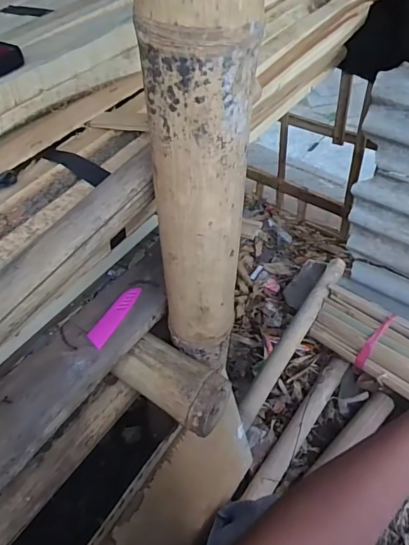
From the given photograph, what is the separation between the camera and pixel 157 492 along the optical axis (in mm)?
601

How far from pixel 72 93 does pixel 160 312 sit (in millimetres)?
278

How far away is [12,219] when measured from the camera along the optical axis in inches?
16.24

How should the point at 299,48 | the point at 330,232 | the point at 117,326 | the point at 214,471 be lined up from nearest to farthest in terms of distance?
the point at 117,326 → the point at 299,48 → the point at 214,471 → the point at 330,232

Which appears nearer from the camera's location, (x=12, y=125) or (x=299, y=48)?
(x=12, y=125)

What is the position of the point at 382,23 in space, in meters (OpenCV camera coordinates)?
(0.373, -0.523, 0.908)

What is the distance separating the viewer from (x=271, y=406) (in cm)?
102.9

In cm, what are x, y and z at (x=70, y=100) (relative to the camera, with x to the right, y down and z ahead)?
(-14.3, -18.3, 45.9)

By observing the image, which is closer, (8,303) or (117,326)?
(8,303)

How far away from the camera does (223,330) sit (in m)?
0.552

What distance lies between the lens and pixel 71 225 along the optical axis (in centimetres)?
37.8

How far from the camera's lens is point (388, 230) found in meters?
1.030

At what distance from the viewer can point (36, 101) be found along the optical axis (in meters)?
0.425

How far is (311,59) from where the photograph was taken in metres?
0.732

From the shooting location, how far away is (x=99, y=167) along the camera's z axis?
46.1cm

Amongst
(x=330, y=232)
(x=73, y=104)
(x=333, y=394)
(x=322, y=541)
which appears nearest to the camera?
(x=322, y=541)

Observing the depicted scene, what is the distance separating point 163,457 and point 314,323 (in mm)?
597

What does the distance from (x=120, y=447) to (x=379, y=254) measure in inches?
30.55

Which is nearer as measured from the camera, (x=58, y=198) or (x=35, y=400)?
(x=58, y=198)

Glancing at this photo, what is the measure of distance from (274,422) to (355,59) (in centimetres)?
87.8

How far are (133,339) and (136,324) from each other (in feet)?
0.062

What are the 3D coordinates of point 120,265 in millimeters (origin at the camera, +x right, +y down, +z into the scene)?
(-124, -10, 641)

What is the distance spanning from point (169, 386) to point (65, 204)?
0.828 feet
